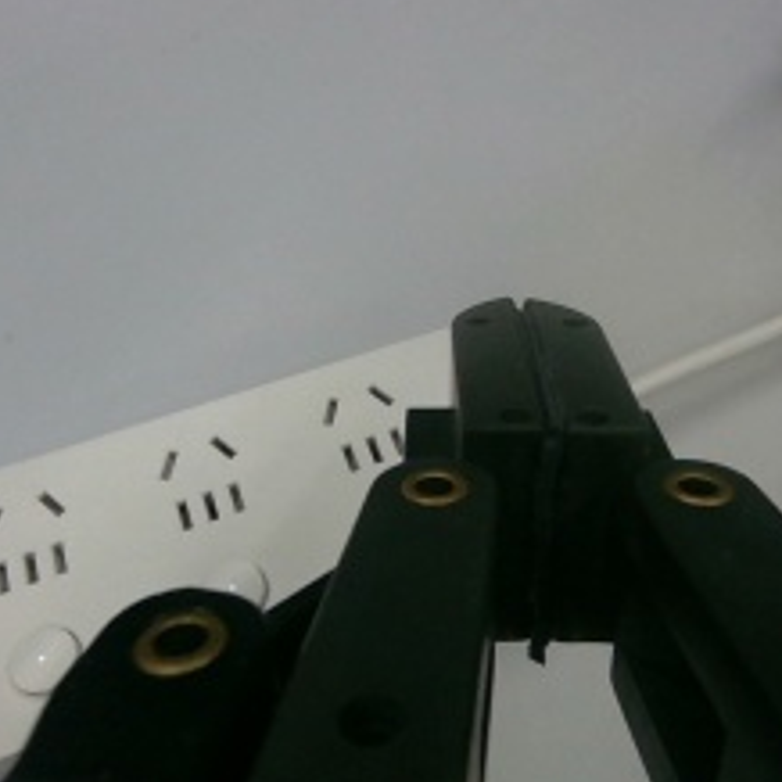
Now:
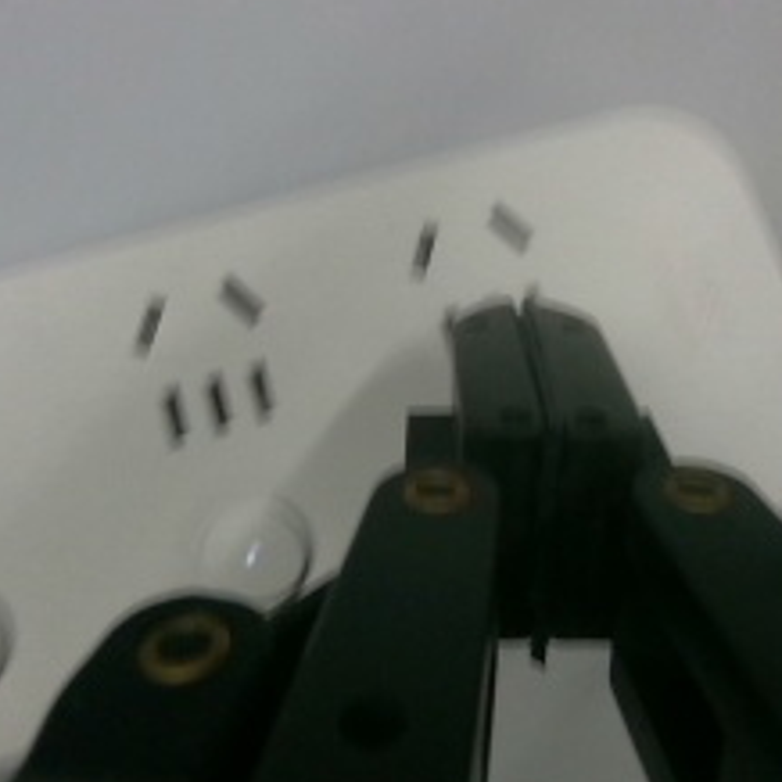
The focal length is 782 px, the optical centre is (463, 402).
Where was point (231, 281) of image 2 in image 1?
[217, 437]
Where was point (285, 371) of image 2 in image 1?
[251, 487]
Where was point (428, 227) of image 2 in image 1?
[336, 399]
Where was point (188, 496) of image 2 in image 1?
[193, 563]
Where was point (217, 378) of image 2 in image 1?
[210, 494]
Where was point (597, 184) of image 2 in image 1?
[435, 369]
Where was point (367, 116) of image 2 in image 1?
[302, 344]
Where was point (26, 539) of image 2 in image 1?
[92, 595]
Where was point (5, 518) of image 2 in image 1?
[79, 584]
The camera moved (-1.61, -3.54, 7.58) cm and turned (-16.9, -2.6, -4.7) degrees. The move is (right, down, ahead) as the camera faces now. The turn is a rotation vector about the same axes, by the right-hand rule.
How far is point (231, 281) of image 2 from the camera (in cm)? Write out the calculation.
Match in image 1: (217, 437)
Lens distortion: small
Corrected for the turn = (217, 437) rotated by (16.9, 2.6, 4.7) degrees = (255, 184)
Parallax in y = 184 - 281 = -97 px
Pixels from centre = 184 - 402 = -218 px
Depth = (focal length * move down - pixels from centre * move ahead) / parallax = (782 * (-3.54) - (-218) * 7.58) / (-97) = (-2768.28 - (-1652.44)) / (-97) = -1115.84 / (-97) = 11.5 cm
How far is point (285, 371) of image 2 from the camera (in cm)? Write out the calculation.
Match in image 1: (251, 487)
Lens distortion: small
Corrected for the turn = (251, 487) rotated by (16.9, 2.6, 4.7) degrees = (289, 238)
Parallax in y = 238 - 371 = -133 px
Pixels from centre = 238 - 402 = -164 px
Depth = (focal length * move down - pixels from centre * move ahead) / parallax = (782 * (-3.54) - (-164) * 7.58) / (-133) = (-2768.28 - (-1243.12)) / (-133) = -1525.16 / (-133) = 11.5 cm
